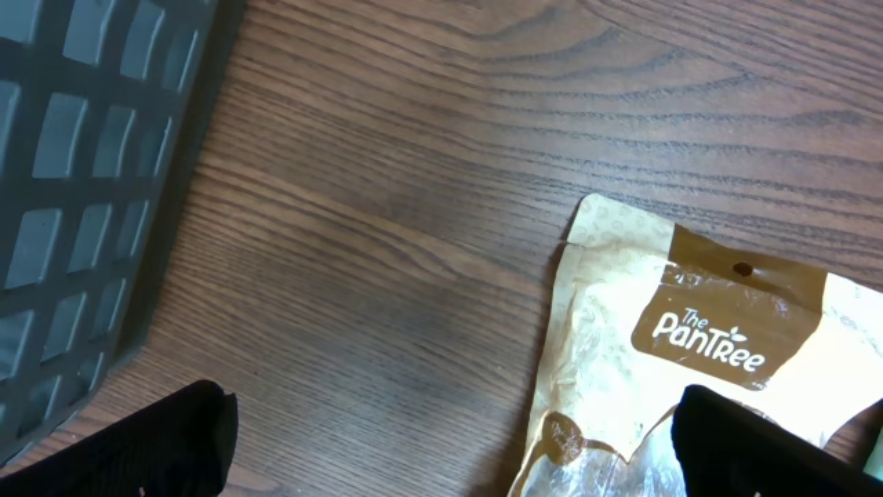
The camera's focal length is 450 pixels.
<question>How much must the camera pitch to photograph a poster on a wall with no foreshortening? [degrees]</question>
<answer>81°</answer>
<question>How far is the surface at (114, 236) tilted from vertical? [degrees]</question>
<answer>9°</answer>
